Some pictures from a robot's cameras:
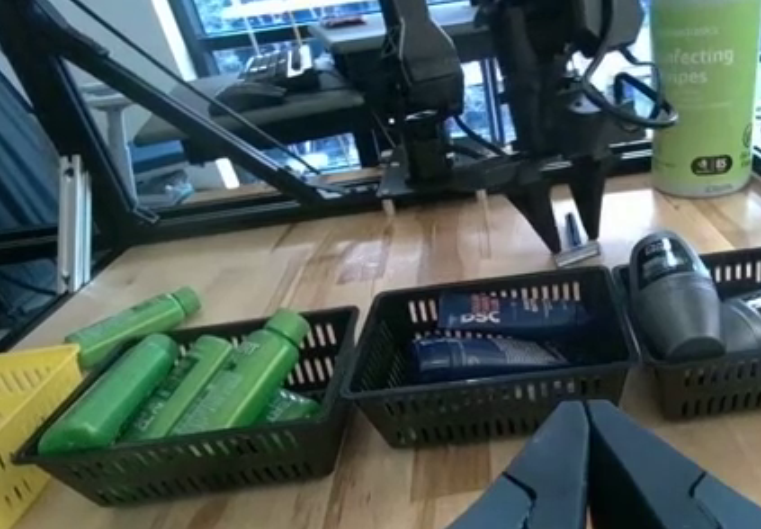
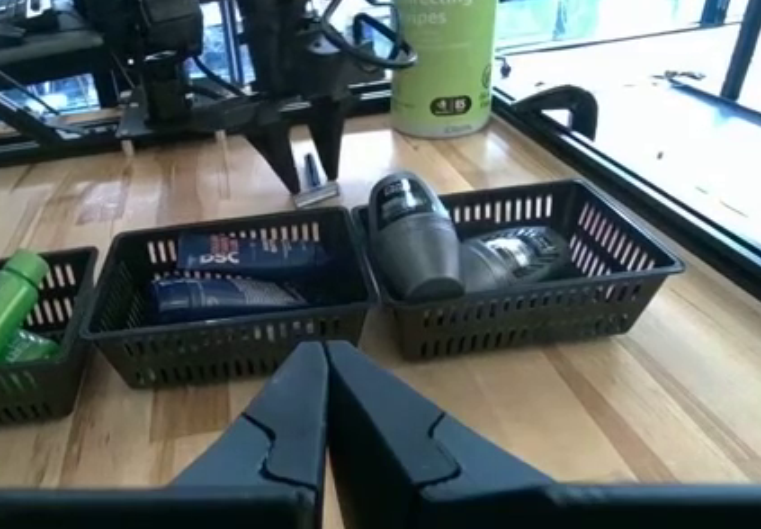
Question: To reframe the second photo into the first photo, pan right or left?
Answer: left

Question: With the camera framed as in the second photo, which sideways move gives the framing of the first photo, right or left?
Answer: left

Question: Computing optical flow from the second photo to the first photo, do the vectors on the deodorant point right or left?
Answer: right

